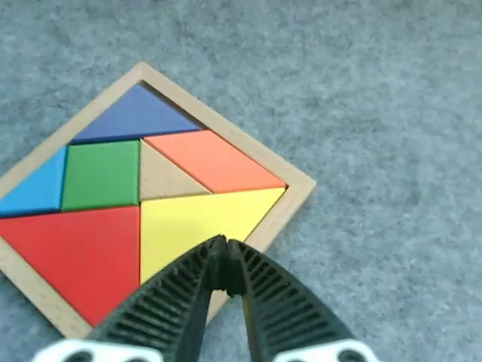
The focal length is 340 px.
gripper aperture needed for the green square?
3.5cm

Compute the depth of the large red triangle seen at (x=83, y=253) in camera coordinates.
14.8cm

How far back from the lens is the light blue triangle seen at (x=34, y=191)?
15.9cm

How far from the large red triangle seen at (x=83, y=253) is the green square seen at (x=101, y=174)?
3.7cm

